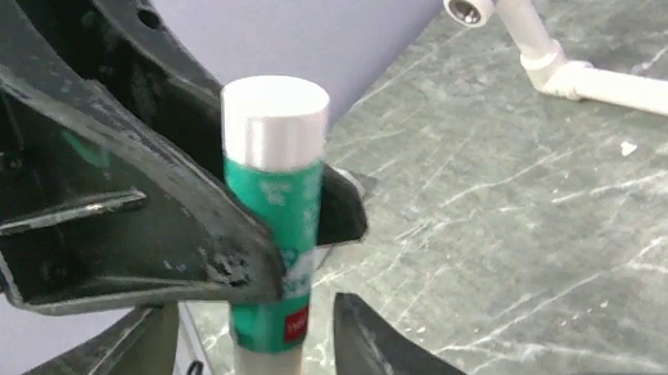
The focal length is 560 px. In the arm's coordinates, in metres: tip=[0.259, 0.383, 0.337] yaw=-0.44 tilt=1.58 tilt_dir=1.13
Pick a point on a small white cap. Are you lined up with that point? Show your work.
Small white cap: pixel (266, 371)
Where the gripper would land if lowered straight down: (257, 303)
Error right in the image ≈ 0.008 m
Error up in the image ≈ -0.024 m
Image right, in the arm's axes = (cos(yaw), sin(yaw)) = (cos(-0.44), sin(-0.44)) = (0.905, -0.426)
Image up, in the arm's axes = (-sin(yaw), cos(yaw)) = (0.426, 0.905)
Move = error right · image right + error up · image up = 0.008 · (0.905, -0.426) + (-0.024) · (0.426, 0.905) = (-0.003, -0.025) m
New position = tip + move = (0.259, 0.383) + (-0.003, -0.025) = (0.256, 0.358) m
Distance to move = √((-0.003)² + (-0.025)²) = 0.025 m
Lined up (within 0.02 m)? 0.025 ≥ 0.02, so no
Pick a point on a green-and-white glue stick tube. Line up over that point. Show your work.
Green-and-white glue stick tube: pixel (274, 104)
Where the gripper would land if lowered straight down: (257, 303)
Error right in the image ≈ 0.044 m
Error up in the image ≈ 0.001 m
Image right, in the arm's axes = (cos(yaw), sin(yaw)) = (cos(-0.44), sin(-0.44)) = (0.905, -0.426)
Image up, in the arm's axes = (-sin(yaw), cos(yaw)) = (0.426, 0.905)
Move = error right · image right + error up · image up = 0.044 · (0.905, -0.426) + 0.001 · (0.426, 0.905) = (0.040, -0.018) m
New position = tip + move = (0.259, 0.383) + (0.040, -0.018) = (0.299, 0.365) m
Distance to move = √(0.040² + (-0.018)²) = 0.044 m
Already lined up (within 0.02 m)? 0.044 ≥ 0.02, so no
